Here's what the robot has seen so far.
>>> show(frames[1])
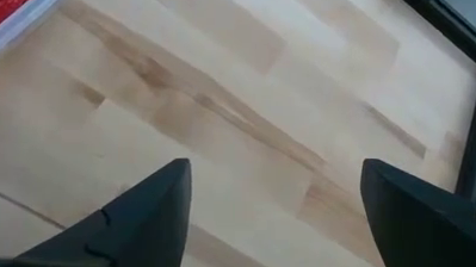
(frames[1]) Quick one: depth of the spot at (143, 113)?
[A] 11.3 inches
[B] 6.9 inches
[A]
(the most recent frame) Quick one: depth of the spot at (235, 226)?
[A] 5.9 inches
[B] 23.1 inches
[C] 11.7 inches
[C]
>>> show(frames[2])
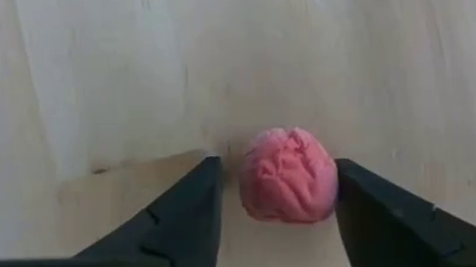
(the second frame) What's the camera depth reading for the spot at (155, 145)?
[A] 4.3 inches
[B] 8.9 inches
[A]
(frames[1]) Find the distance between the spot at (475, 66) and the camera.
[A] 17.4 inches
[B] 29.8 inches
[A]
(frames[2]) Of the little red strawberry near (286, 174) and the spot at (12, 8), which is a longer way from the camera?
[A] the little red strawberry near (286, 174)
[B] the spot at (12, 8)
[B]
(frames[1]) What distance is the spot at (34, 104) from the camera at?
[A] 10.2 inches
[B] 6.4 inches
[A]
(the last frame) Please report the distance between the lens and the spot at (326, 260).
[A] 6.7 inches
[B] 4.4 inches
[B]
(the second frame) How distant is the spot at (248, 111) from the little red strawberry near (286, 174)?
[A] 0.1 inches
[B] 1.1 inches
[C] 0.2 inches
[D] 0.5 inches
[B]
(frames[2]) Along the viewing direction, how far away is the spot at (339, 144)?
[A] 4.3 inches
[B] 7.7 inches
[A]
